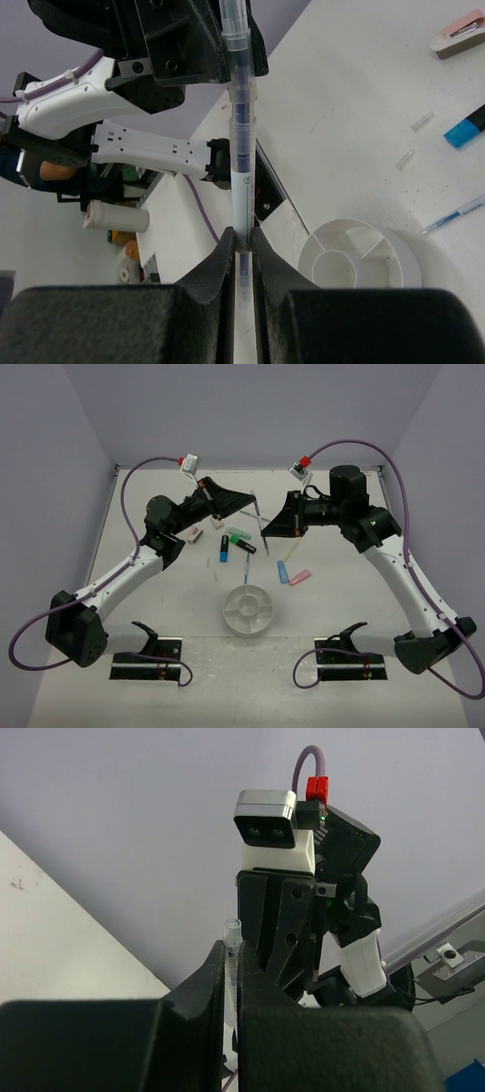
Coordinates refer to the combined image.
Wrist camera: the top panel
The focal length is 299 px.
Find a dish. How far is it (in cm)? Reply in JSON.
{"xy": [401, 261], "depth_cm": 34.5}
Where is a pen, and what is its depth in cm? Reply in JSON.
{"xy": [241, 136], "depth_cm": 11.3}
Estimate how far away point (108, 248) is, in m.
2.671
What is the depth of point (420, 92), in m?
0.450
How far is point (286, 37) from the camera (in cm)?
69.7
